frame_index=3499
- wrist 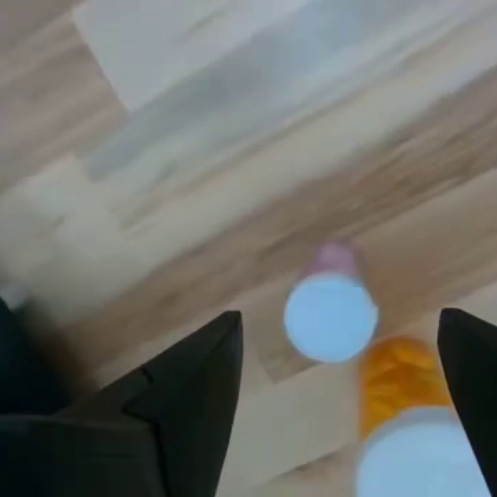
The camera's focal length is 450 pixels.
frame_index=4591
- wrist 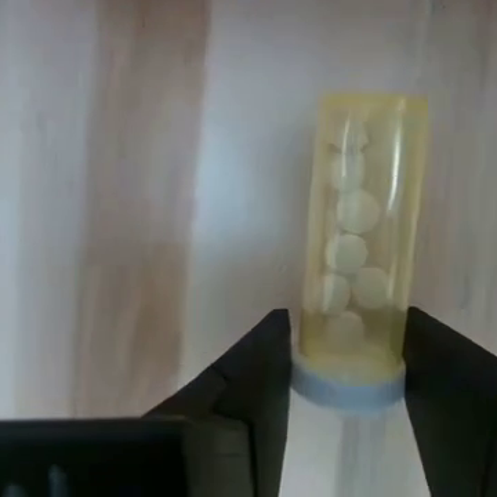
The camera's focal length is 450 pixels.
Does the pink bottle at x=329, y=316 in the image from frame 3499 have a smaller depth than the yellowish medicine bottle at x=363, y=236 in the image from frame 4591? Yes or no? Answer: no
